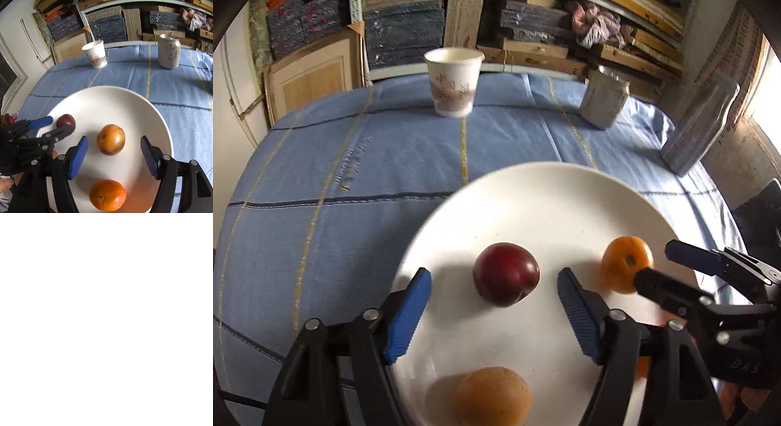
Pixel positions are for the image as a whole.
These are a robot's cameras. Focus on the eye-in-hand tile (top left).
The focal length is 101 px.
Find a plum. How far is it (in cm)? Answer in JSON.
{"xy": [66, 120], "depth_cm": 16.4}
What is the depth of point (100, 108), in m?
0.200
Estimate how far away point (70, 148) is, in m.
0.088
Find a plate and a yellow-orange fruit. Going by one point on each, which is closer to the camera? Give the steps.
Plate: pixel (111, 101), depth ≈ 19.3 cm
Yellow-orange fruit: pixel (111, 139), depth ≈ 12.3 cm
Compare the depths: 12.3 < 19.3
Closer to the camera: yellow-orange fruit
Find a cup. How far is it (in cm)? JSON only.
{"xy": [96, 54], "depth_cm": 26.9}
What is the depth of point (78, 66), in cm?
36.9
